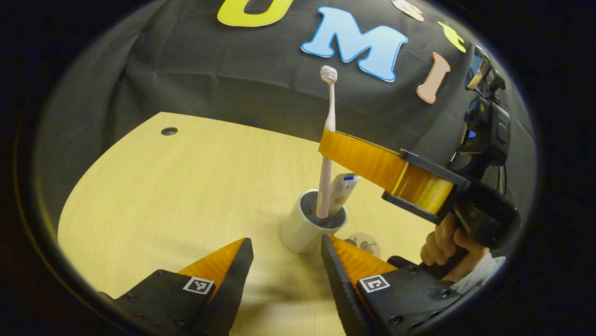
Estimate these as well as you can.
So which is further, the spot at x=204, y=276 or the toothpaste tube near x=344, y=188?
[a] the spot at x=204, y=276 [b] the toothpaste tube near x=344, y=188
b
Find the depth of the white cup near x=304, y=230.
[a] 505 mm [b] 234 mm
b
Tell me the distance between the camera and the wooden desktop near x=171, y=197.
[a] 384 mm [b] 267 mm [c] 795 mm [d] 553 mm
b
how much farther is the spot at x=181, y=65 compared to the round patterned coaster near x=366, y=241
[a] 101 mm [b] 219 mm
a
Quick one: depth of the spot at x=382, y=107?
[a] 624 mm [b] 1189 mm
a
